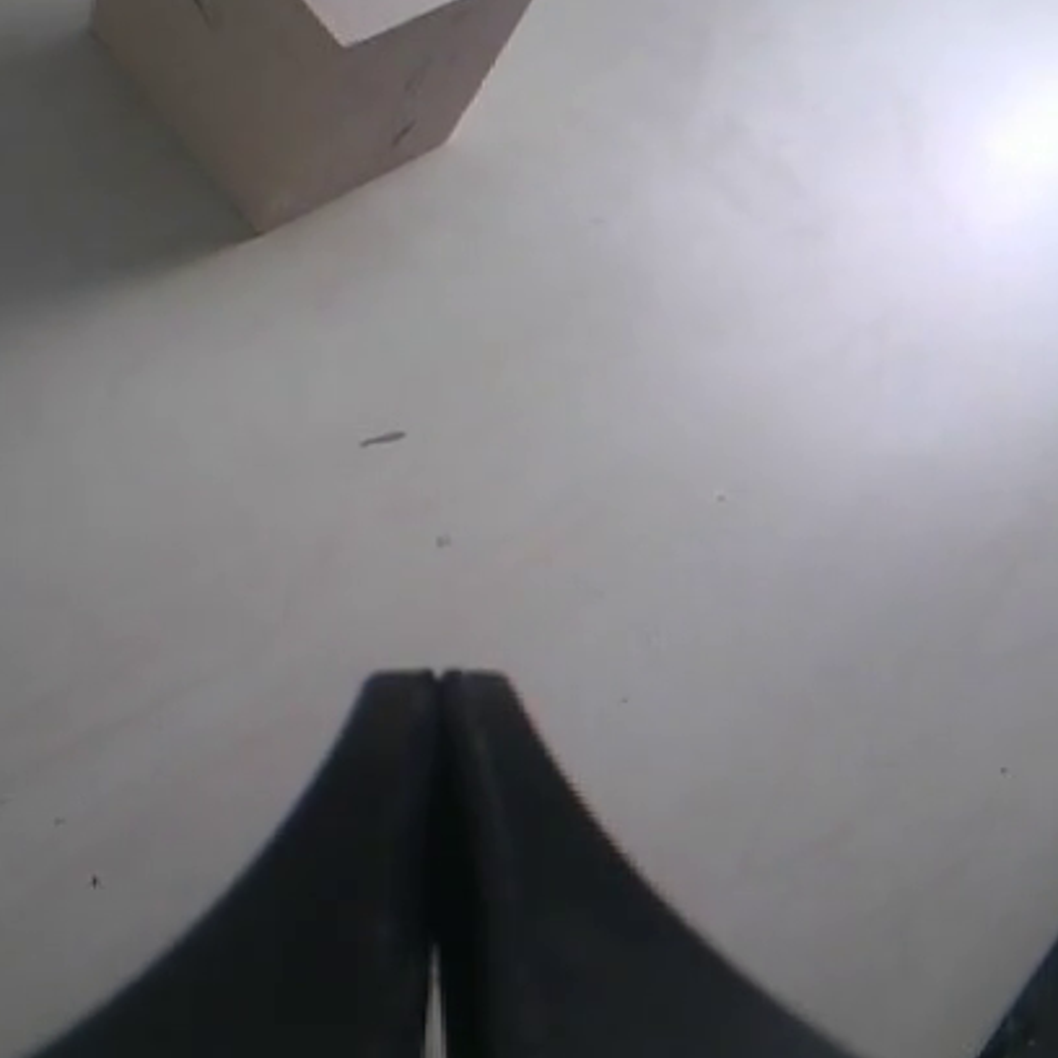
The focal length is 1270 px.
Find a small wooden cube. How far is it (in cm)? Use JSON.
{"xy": [312, 16], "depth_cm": 29.4}
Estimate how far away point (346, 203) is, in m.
0.374
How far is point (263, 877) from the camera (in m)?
0.081
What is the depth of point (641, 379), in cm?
38.7
